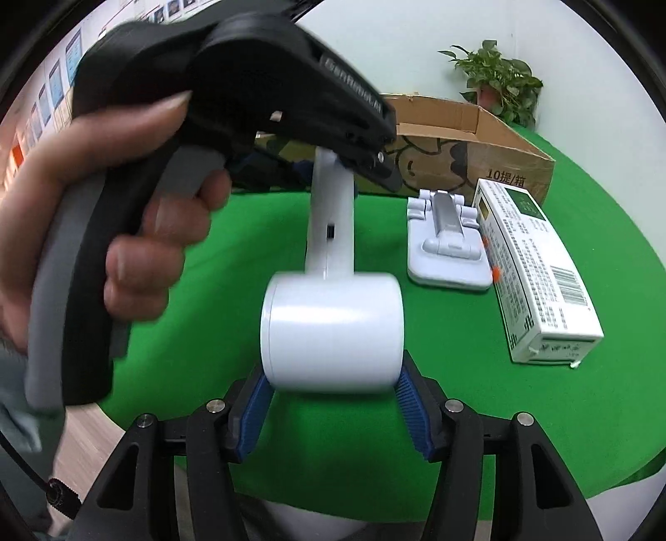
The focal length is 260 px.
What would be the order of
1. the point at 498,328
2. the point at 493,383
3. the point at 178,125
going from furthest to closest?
1. the point at 498,328
2. the point at 493,383
3. the point at 178,125

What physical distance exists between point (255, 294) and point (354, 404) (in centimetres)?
10.5

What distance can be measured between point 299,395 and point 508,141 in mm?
430

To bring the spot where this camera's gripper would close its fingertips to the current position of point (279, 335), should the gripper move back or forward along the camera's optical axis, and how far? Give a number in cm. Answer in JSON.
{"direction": "back", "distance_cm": 3.2}

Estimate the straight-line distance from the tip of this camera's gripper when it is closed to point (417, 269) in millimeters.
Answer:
86

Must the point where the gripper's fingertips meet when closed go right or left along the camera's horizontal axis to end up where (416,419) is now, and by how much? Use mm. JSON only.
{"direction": "right", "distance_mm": 28}

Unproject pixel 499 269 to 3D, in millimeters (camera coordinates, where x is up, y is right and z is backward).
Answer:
(14, 124, -162)

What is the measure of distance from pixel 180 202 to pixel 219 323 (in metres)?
0.109

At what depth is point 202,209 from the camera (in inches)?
3.43

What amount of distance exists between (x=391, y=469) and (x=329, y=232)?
122 mm

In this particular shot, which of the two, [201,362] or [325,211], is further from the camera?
[201,362]

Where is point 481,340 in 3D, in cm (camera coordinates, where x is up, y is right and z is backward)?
(-3.3, 9.5, -14.2)

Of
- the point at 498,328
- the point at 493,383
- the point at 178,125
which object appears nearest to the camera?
the point at 178,125

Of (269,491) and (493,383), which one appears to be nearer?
(269,491)

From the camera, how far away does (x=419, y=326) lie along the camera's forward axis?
0.504 feet

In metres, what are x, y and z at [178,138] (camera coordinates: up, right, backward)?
(0.054, -0.056, -0.068)

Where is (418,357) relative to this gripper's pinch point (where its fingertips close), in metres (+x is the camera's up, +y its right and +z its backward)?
(-0.004, 0.049, -0.011)

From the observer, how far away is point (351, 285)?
0.354 ft

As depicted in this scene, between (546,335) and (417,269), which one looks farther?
(417,269)

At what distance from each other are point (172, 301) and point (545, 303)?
0.880ft

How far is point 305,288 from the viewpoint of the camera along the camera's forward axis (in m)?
0.106

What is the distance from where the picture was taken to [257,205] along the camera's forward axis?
0.267 m

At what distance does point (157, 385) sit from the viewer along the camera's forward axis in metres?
0.137

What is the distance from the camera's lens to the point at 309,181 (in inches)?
6.40

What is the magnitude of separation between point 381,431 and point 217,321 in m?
0.129

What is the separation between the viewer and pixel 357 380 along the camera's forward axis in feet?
0.328

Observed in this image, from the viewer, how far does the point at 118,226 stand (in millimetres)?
61
